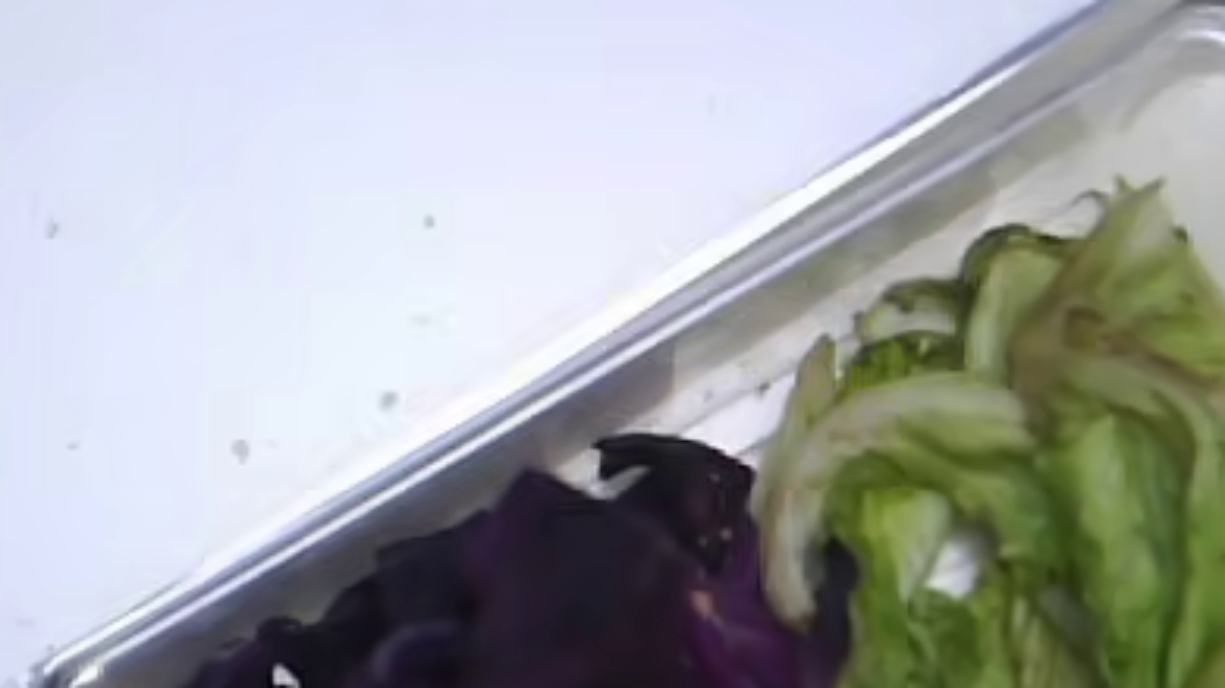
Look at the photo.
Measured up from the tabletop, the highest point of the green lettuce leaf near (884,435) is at 1.0in.
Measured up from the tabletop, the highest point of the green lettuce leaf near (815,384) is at 0.7in.
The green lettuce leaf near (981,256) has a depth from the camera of 9.2in.
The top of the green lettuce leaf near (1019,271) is 0.9in above the tabletop.
